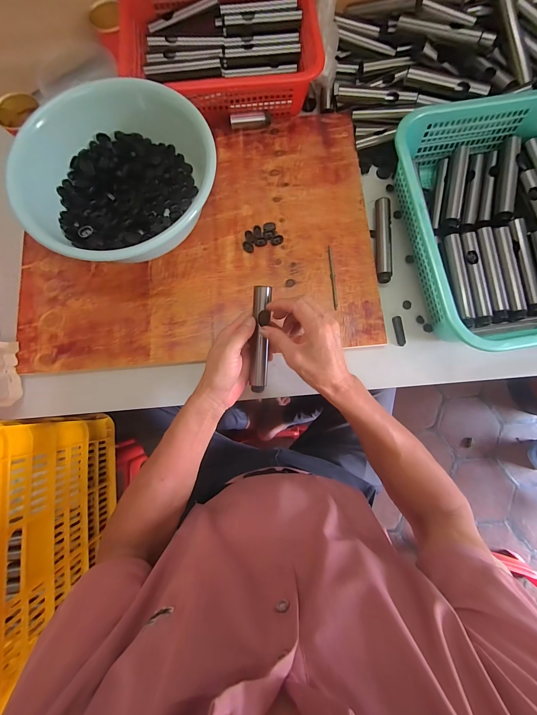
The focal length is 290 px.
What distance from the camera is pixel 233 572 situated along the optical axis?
0.266 m

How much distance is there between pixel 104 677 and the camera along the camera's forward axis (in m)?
0.206

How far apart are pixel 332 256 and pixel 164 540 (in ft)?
1.635

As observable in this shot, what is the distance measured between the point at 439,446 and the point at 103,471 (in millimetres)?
1106

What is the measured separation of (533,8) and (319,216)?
452mm

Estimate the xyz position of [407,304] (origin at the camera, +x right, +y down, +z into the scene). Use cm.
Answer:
(23.7, -9.1, 48.7)

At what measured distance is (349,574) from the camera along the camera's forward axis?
248 millimetres

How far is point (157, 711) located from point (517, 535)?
1.309 metres

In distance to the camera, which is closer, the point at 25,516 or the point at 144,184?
the point at 25,516

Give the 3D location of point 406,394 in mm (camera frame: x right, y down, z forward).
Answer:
(506, 137, 1046)

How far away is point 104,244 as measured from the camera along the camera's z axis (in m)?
0.475

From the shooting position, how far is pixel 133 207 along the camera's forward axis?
488 mm

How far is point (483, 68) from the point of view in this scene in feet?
1.637

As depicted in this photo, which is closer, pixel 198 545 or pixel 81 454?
pixel 198 545

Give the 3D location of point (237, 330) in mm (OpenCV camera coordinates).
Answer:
(-40, -35, 378)

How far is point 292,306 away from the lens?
0.351 m

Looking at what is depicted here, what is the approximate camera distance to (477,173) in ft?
1.637

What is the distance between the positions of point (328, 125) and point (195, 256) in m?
0.359

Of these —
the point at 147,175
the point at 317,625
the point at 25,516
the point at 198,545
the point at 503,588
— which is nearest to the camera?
the point at 317,625

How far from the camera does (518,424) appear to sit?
106.4cm

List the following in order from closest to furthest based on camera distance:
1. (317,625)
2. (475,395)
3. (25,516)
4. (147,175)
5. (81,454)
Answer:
(317,625) → (25,516) → (147,175) → (81,454) → (475,395)

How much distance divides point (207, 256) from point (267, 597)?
0.466m

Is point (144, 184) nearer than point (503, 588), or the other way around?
point (503, 588)
